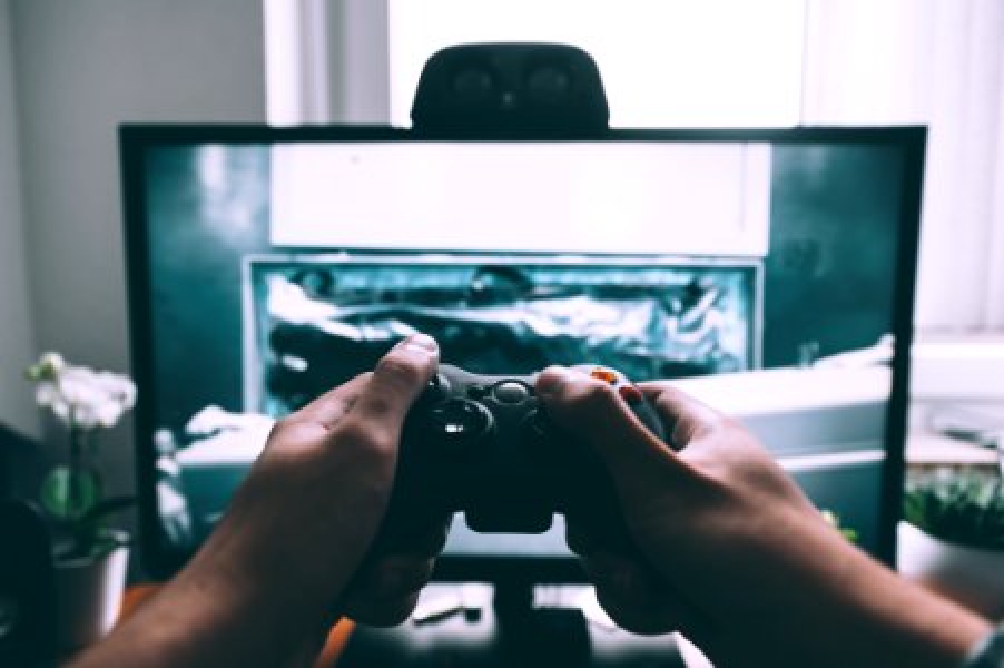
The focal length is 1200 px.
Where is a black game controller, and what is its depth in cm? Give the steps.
Location: (502, 459)
Edge pixels: (399, 455), (660, 437)
Span in the image = sqrt((660 - 399)^2 + (455 - 437)^2) = 262 px
Real span ≈ 14.7 cm
Distance from the camera = focal length * real span / span in the image = 1200 * 14.7 / 262 = 67.3 cm
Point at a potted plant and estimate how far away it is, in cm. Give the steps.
Location: (83, 497)
Edge pixels: (79, 366), (90, 642)
Span in the image = sqrt((90 - 79)^2 + (642 - 366)^2) = 276 px
Real span ≈ 22.9 cm
Distance from the camera = focal length * real span / span in the image = 1200 * 22.9 / 276 = 99.6 cm
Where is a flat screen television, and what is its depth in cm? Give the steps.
Location: (522, 292)
Edge pixels: (134, 299), (909, 292)
Span in the image = sqrt((909 - 134)^2 + (299 - 292)^2) = 775 px
Real span ≈ 57.6 cm
Distance from the camera = focal length * real span / span in the image = 1200 * 57.6 / 775 = 89.2 cm
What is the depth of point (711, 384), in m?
0.902
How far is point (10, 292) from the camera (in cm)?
109.8
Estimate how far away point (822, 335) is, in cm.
88.9
